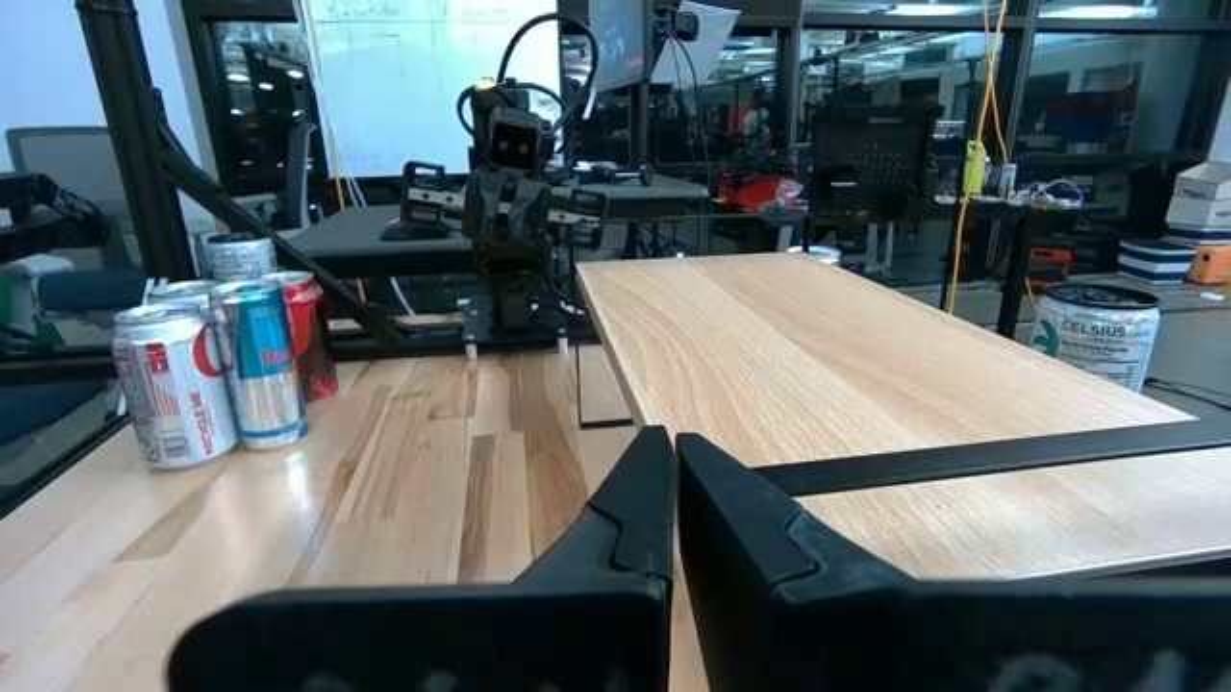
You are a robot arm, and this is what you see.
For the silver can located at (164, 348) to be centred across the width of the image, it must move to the right.
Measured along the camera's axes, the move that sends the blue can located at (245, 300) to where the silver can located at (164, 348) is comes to 4 centimeters left, 4 centimeters down and 4 centimeters back.
